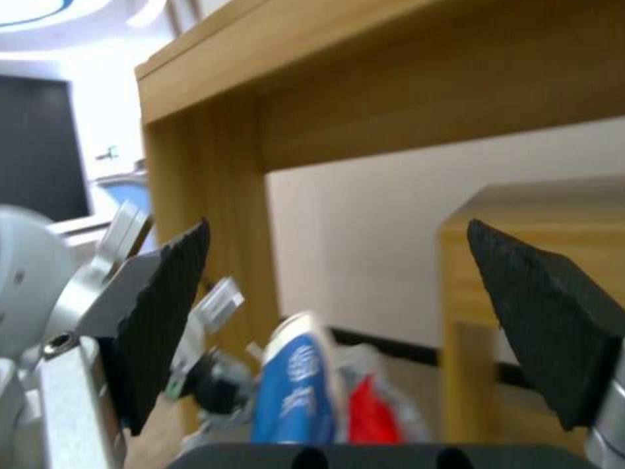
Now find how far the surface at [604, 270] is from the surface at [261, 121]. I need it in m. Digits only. 0.862
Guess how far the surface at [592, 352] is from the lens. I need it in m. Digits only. 0.071
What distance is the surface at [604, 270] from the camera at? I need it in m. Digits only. 0.284
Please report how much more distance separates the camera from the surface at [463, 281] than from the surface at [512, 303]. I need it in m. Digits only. 0.263
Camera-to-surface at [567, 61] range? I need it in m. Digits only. 0.515
